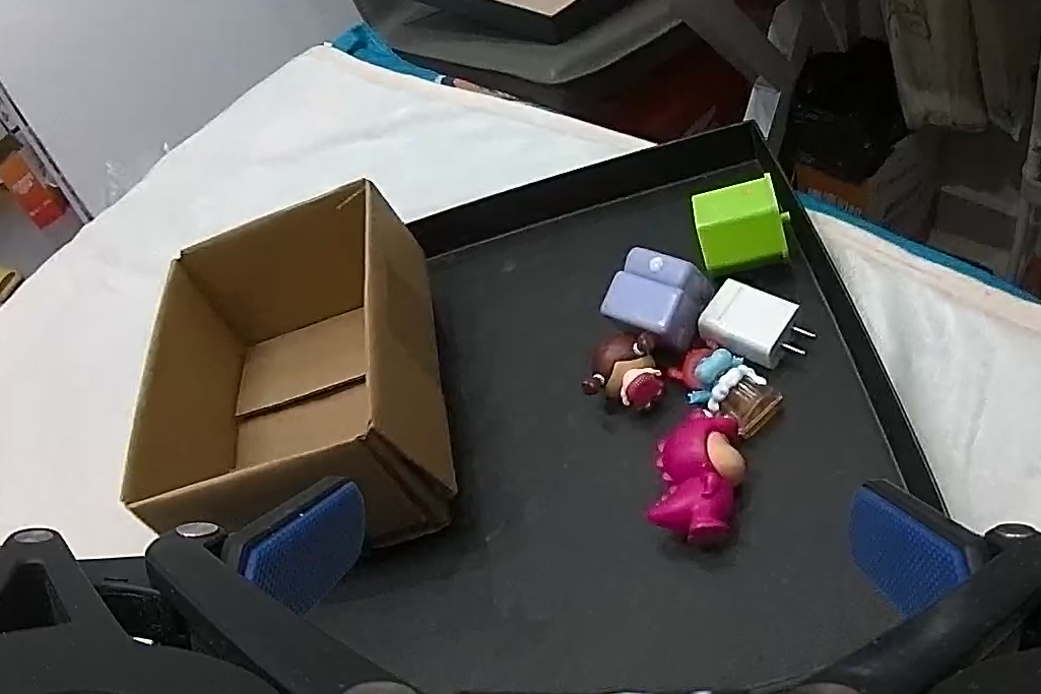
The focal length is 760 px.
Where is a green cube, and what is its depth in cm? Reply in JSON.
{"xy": [741, 223], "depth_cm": 40.6}
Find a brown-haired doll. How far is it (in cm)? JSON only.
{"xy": [627, 375], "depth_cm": 38.7}
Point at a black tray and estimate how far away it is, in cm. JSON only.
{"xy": [543, 607], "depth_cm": 33.4}
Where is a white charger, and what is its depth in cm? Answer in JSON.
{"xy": [752, 324], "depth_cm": 39.1}
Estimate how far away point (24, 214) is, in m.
1.952
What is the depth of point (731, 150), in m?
0.494
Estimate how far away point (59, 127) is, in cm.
134.9
